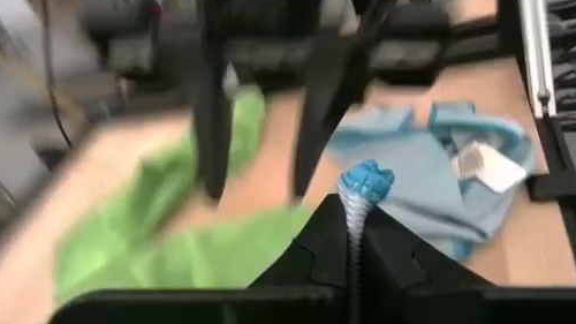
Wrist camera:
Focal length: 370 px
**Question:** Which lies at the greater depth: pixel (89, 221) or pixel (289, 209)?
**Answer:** pixel (89, 221)

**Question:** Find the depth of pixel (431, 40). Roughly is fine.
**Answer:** 7 inches

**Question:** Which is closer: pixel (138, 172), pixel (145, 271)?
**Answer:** pixel (145, 271)

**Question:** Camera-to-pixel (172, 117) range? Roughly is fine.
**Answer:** 25 inches

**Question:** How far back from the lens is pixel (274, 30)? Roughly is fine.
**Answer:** 7 inches

